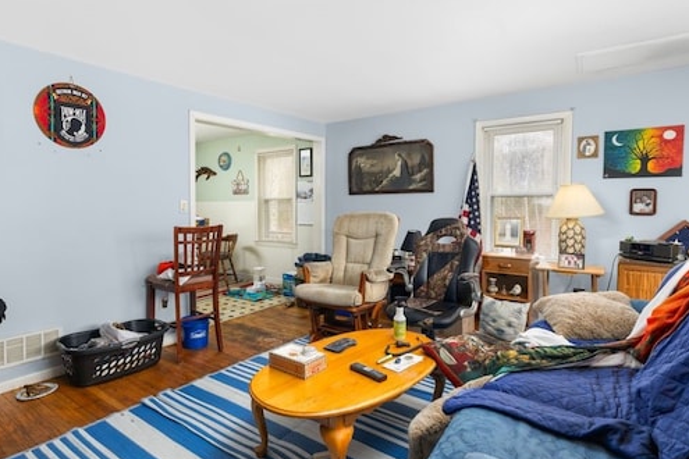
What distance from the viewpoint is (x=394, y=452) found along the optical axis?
1.96 meters

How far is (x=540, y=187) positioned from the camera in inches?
159

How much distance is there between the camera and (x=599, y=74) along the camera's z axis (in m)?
3.47

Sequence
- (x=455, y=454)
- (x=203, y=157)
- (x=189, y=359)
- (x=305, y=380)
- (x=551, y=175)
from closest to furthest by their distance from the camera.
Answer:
(x=455, y=454)
(x=305, y=380)
(x=189, y=359)
(x=551, y=175)
(x=203, y=157)

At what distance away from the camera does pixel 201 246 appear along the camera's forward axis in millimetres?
3056

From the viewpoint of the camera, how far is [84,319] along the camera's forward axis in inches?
115

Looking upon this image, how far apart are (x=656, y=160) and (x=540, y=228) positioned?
1086mm

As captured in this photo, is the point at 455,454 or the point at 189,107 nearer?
the point at 455,454

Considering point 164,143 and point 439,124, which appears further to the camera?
point 439,124

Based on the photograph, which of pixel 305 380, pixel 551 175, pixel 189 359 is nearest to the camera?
pixel 305 380

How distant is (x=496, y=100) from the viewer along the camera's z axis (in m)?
4.14

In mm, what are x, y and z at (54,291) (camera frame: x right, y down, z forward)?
(-2087, 442, 2758)

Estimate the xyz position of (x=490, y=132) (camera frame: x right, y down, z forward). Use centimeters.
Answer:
(156, -105, 425)

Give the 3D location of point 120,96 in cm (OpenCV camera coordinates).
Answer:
(-182, -108, 307)

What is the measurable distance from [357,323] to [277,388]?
5.20ft

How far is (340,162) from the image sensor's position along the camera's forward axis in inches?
207

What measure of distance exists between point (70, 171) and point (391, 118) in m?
3.42

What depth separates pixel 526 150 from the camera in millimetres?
4109

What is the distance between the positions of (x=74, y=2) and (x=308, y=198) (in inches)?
147

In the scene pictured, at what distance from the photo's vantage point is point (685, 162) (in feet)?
11.0

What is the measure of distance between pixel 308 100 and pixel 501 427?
3.59 metres

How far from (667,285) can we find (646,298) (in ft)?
4.96

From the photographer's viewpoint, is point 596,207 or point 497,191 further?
point 497,191
